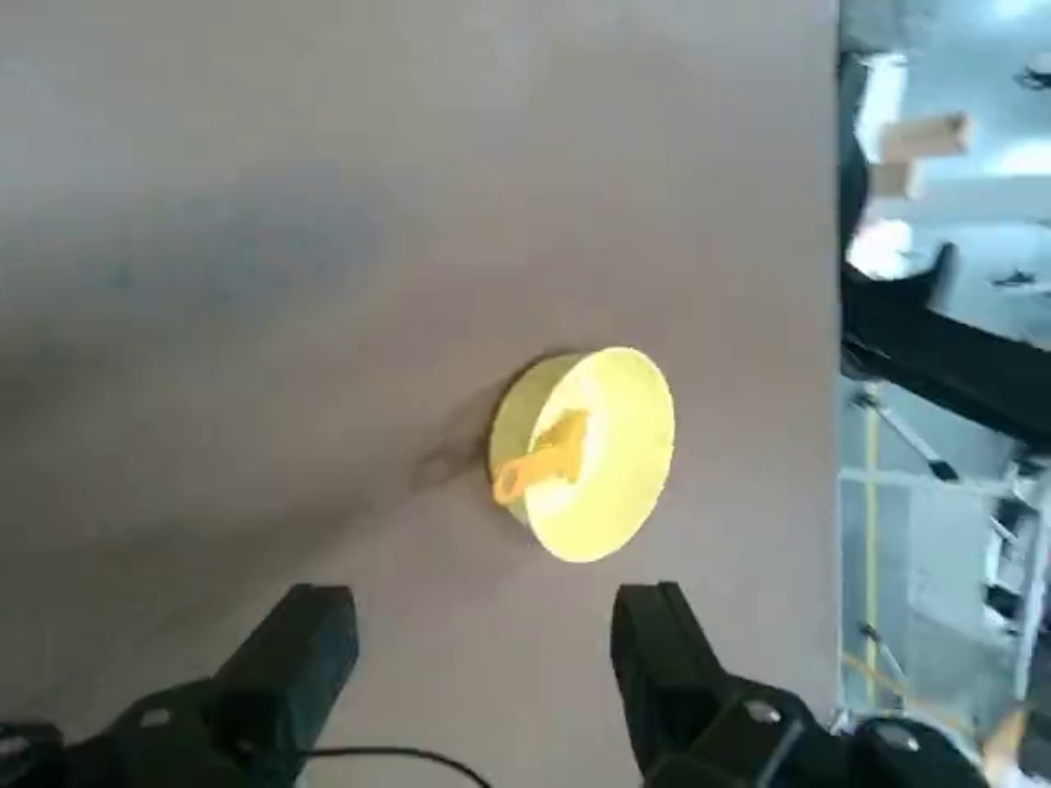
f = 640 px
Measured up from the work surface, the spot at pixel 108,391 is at 0 mm.
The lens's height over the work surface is 260 mm.
